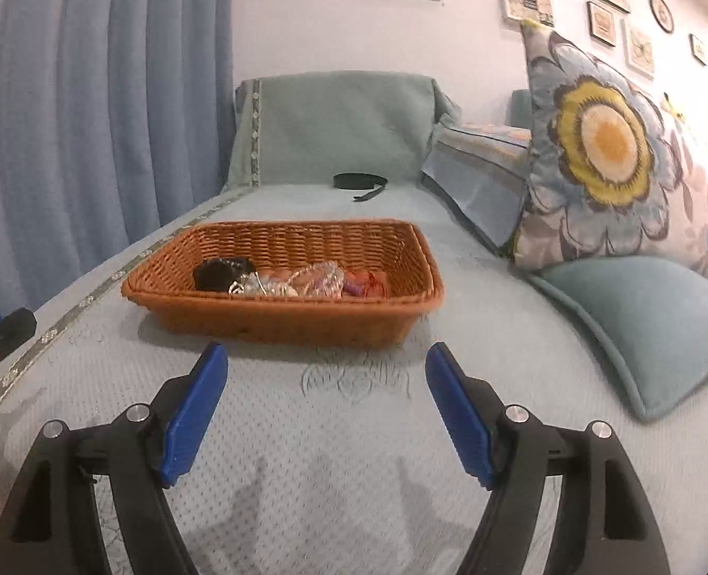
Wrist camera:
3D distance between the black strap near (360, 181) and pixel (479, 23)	97.2 centimeters.
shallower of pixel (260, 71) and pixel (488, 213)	Pixel (488, 213).
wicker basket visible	True.
